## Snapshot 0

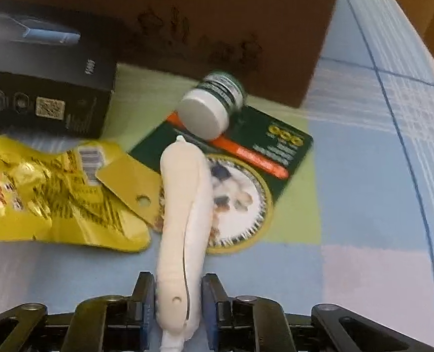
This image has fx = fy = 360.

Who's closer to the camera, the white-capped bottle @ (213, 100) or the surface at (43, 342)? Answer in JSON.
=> {"estimate": "surface at (43, 342)"}
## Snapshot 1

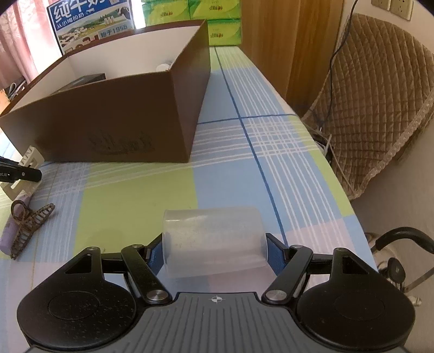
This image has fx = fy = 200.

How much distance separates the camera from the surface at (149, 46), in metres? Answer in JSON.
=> {"estimate_m": 0.320}
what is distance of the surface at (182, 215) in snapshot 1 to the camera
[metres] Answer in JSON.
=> {"estimate_m": 0.133}
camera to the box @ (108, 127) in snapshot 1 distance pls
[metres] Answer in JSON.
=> {"estimate_m": 0.197}
